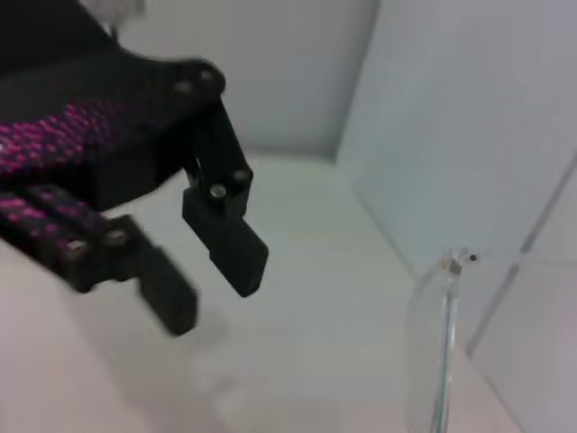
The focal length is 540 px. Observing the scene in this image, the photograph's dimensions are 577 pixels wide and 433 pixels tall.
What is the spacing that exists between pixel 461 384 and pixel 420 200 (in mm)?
214

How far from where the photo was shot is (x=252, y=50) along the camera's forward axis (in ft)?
2.537

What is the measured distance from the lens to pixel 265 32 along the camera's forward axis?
762mm

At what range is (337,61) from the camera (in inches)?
32.30

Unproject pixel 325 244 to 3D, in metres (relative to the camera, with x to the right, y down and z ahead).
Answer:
(0.041, 0.034, 0.716)

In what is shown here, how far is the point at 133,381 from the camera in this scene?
471mm

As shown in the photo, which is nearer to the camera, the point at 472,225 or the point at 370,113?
the point at 472,225

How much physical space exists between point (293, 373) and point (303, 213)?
28.1 cm

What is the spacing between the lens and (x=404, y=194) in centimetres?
69.5

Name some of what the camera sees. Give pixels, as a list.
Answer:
- clear glasses (430, 347)

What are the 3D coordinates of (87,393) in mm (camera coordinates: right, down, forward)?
(-168, 142, 448)

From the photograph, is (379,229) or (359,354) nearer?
(359,354)

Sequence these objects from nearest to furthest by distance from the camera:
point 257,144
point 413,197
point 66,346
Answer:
point 66,346, point 413,197, point 257,144

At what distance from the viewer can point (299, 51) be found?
79.6 cm

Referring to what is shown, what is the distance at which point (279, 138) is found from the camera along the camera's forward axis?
0.879m

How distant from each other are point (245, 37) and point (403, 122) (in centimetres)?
25.1

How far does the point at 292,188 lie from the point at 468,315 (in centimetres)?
32.1

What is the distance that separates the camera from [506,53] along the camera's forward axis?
0.518m
